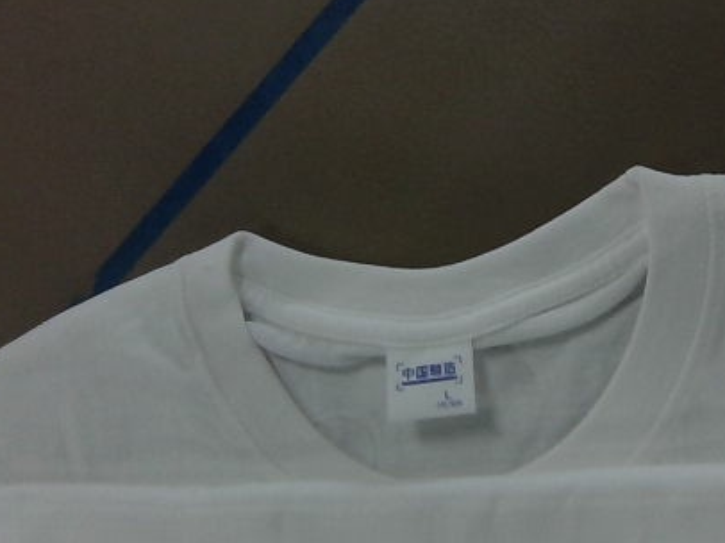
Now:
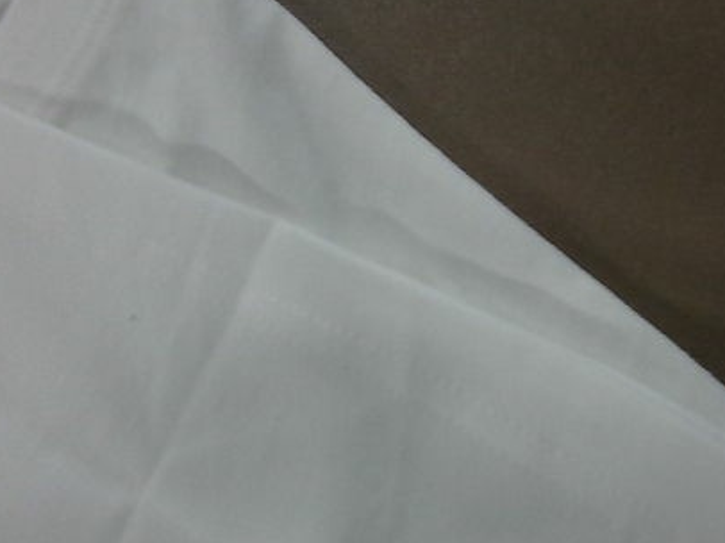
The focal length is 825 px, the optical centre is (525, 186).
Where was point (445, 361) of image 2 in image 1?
out of view
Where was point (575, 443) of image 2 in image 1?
out of view
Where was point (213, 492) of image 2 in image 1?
out of view
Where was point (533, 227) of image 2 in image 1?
out of view
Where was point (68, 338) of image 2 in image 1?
out of view
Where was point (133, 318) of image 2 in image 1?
out of view
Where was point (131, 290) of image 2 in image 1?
out of view
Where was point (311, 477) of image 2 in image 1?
out of view
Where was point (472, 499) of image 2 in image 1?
out of view
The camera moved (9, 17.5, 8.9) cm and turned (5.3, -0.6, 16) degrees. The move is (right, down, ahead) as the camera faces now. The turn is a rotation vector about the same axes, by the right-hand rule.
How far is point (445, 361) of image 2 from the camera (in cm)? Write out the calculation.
In image 1: out of view, so can't triangulate
Depth by eye ≈ 16.2 cm
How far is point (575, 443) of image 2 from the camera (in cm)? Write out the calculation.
In image 1: out of view, so can't triangulate
Depth by eye ≈ 15.3 cm
